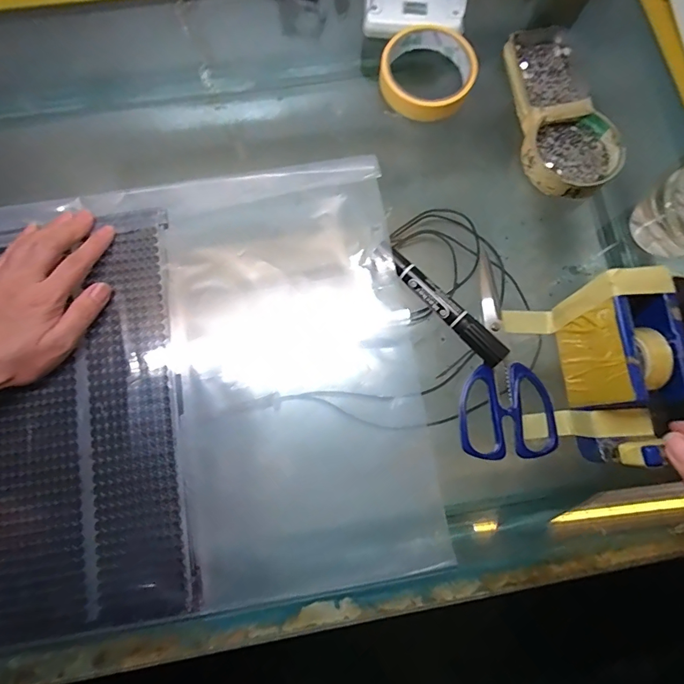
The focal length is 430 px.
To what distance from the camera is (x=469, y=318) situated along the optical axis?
35.1 cm

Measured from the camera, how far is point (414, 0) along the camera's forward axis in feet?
1.39

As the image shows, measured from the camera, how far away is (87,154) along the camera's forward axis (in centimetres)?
67.3

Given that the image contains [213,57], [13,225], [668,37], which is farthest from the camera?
[213,57]

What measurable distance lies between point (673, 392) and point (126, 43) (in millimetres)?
674

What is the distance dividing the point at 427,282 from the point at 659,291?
163mm

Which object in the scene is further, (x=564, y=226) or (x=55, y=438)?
(x=564, y=226)

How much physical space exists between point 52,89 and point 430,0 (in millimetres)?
500

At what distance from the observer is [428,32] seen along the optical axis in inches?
16.23

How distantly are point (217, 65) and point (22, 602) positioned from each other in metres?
0.64

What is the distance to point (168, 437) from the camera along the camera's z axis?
1.146 ft

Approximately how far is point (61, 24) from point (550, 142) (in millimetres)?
539

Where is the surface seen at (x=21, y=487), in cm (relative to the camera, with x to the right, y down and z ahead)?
(-25.8, 11.7, 34.3)

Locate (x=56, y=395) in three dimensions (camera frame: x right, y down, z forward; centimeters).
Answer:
(-24.1, 4.5, 35.8)

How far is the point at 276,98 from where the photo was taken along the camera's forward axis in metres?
0.62

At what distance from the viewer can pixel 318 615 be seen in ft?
1.08

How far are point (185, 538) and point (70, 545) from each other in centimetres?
9.0

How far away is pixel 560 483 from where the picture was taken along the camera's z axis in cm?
50.4

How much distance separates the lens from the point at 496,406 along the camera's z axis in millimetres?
353

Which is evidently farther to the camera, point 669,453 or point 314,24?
point 314,24

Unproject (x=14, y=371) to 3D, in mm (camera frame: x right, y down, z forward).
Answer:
(-257, 23, 334)

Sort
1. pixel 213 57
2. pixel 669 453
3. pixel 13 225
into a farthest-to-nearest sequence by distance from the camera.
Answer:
1. pixel 213 57
2. pixel 13 225
3. pixel 669 453

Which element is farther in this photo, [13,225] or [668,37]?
[668,37]
